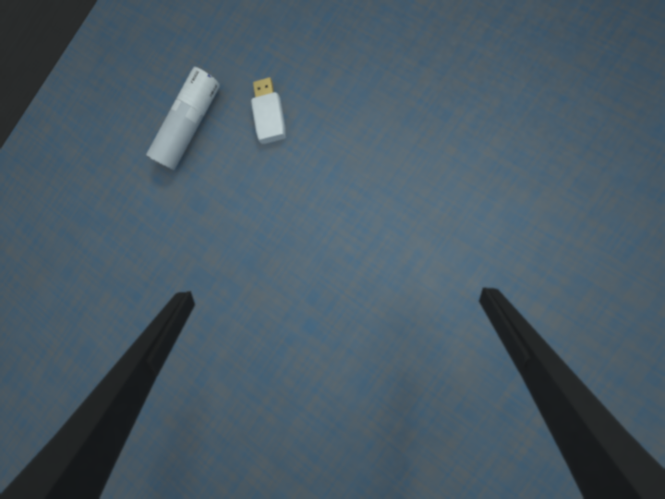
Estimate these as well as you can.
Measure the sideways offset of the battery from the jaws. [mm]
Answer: 96 millimeters left
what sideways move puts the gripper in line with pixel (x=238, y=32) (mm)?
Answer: 66 millimeters left
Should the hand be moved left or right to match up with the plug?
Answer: left
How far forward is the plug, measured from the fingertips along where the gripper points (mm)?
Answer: 126 millimeters
